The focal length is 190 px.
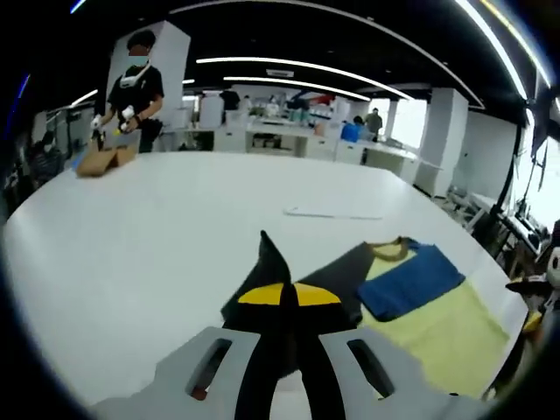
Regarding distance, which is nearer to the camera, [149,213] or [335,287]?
[335,287]

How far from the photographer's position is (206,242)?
1.098 feet

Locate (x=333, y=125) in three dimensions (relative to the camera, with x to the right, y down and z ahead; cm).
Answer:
(60.8, -107.2, 223.5)

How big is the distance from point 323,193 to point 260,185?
0.690 feet

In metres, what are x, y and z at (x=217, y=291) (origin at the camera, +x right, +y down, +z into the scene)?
(-0.105, 0.127, 0.243)

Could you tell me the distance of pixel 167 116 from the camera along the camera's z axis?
2.152 metres

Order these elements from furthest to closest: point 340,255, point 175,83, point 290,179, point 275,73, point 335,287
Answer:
point 275,73
point 175,83
point 290,179
point 340,255
point 335,287

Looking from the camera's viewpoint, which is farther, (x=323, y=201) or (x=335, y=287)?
(x=323, y=201)

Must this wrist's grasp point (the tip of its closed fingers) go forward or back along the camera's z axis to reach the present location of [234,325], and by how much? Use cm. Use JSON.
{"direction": "back", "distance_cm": 5.3}

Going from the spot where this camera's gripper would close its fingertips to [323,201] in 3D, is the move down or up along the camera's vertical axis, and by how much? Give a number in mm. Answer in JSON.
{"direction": "up", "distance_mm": 66}

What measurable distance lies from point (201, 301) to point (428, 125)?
492.3cm

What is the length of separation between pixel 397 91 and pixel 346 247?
5729mm

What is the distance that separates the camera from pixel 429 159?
3.204m

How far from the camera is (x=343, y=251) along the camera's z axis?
14.29 inches

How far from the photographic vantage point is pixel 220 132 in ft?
6.936

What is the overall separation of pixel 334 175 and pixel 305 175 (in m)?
0.145

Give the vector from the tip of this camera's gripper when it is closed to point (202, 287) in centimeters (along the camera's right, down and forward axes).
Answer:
(-12.8, 7.3, 12.0)

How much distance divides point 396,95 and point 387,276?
6.282 meters

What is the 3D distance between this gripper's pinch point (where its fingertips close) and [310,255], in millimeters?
230

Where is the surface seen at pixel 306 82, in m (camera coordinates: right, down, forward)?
(0.632, -4.138, 5.181)

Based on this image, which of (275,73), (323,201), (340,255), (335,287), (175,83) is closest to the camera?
(335,287)

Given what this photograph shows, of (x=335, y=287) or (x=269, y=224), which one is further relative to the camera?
(x=269, y=224)

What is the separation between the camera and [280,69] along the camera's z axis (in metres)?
4.650

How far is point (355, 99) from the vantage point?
5.475 metres

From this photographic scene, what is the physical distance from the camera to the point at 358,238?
40.8cm

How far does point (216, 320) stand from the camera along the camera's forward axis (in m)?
0.201

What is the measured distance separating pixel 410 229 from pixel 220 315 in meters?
0.529
